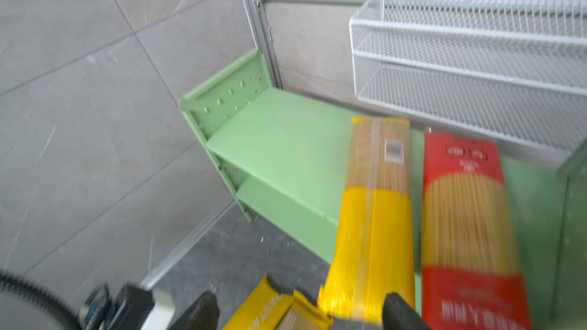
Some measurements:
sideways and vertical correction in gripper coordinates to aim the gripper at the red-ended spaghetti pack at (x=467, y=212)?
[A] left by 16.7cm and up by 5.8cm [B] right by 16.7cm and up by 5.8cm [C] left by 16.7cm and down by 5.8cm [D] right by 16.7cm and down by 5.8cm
D

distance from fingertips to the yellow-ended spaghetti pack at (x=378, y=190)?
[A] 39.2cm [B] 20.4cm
B

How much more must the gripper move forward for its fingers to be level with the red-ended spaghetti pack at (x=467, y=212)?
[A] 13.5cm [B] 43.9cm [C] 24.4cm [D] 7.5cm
A

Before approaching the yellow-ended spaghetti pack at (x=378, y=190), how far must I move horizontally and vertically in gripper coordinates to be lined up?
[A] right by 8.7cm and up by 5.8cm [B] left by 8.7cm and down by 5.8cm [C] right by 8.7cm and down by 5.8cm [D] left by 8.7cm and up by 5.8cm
C

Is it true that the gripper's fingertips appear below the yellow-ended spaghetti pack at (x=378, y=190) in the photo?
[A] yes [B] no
A

